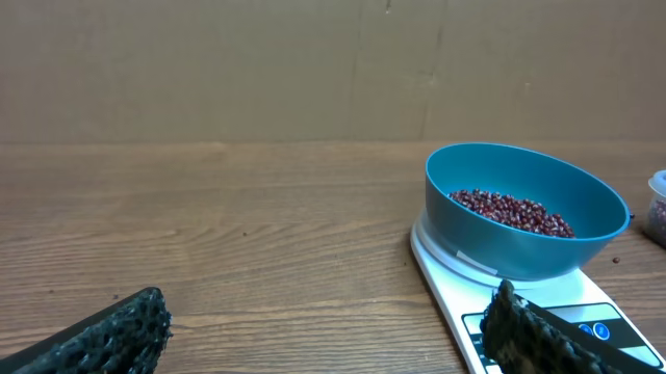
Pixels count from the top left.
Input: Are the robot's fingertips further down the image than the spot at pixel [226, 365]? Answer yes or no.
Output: No.
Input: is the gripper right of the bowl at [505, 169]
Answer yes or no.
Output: no
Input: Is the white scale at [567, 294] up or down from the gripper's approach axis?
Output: It's down in the gripper's frame.
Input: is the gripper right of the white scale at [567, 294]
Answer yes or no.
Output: no
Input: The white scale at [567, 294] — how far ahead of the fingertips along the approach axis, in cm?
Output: The white scale at [567, 294] is 15.8 centimetres ahead.
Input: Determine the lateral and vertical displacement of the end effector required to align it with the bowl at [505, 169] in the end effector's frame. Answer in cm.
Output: Move the gripper 19.3 centimetres right and 7.7 centimetres down.
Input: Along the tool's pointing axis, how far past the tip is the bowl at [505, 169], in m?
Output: I'd say 0.282 metres.
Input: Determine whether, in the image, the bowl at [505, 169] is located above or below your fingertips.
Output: The bowl at [505, 169] appears above the fingertips in the image.
